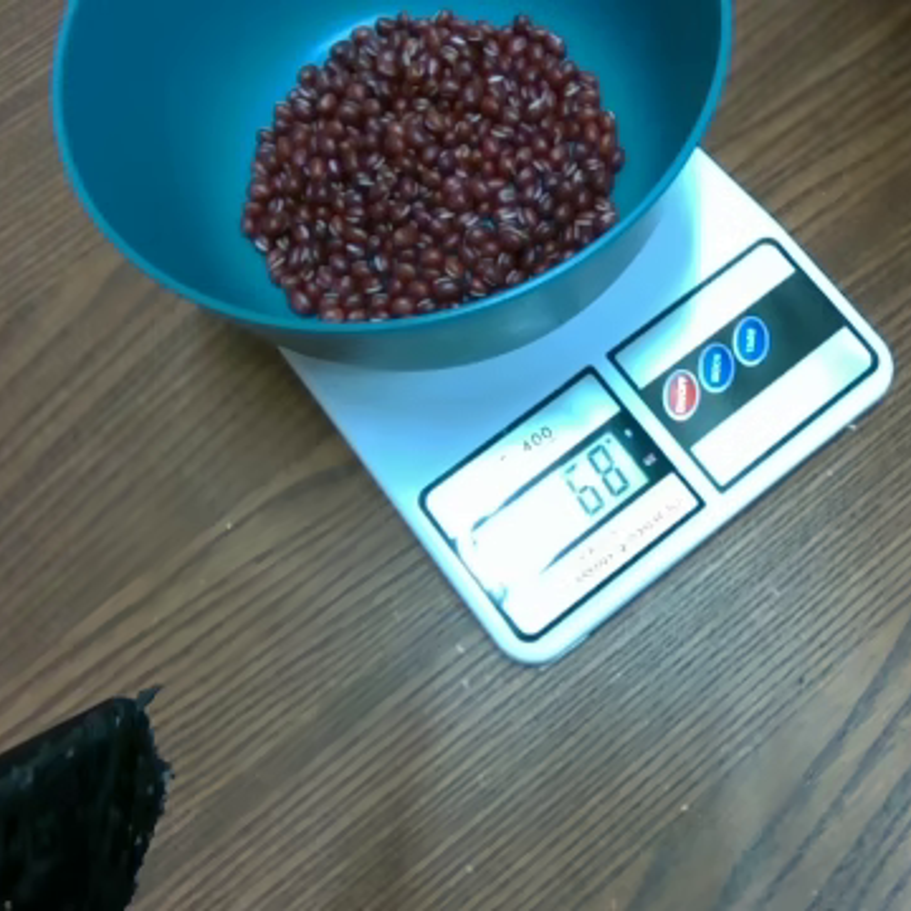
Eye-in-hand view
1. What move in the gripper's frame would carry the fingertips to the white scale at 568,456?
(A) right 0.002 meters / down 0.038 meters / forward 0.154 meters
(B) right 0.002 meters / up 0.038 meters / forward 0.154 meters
A
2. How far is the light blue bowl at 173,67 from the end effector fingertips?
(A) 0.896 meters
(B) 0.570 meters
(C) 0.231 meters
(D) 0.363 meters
C
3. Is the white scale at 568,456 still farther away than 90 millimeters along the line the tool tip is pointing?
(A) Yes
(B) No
A
